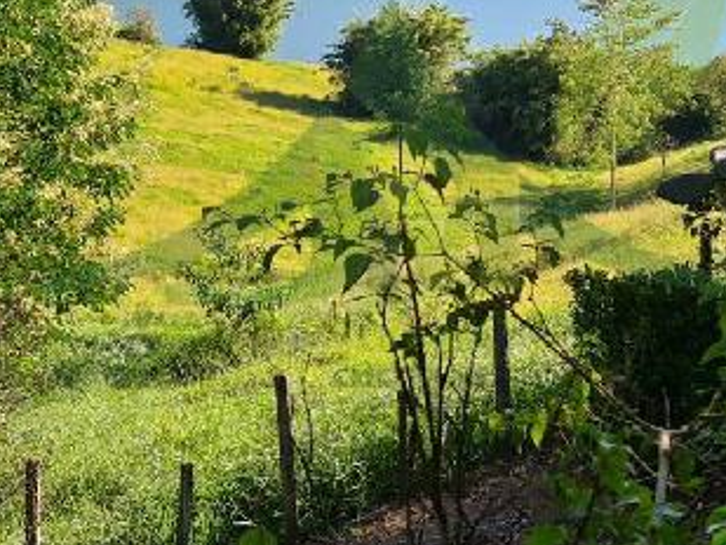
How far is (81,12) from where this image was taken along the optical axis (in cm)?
2197

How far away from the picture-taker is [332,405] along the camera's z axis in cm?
1439

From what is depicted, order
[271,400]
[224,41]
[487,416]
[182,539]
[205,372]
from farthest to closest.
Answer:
1. [224,41]
2. [205,372]
3. [271,400]
4. [182,539]
5. [487,416]

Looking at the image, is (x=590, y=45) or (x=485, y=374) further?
(x=590, y=45)

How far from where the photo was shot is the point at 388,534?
986 cm

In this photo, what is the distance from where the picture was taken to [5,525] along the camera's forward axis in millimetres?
12828

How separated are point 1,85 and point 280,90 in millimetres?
38773

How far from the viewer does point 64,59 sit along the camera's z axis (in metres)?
14.1

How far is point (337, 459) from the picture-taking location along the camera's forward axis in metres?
10.9

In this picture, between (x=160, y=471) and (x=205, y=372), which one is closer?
(x=160, y=471)

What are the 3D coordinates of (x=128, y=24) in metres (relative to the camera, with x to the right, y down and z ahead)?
(-11.34, -11.98, 55.44)

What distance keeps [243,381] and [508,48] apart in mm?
30263

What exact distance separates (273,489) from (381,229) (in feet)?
28.6

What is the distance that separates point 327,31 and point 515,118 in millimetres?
25031

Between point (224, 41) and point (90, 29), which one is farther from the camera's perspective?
point (224, 41)

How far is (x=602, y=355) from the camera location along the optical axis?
369 inches

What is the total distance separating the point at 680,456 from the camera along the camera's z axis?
7.98 ft

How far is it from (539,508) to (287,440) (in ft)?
7.27

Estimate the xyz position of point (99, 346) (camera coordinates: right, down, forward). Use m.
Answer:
(-5.14, 1.41, 23.12)

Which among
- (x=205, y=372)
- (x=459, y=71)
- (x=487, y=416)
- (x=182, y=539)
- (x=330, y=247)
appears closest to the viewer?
(x=330, y=247)

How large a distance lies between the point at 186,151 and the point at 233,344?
19.5 meters

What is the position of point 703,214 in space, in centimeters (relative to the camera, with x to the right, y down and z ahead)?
(267, -46, 904)

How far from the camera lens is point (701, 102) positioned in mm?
44561
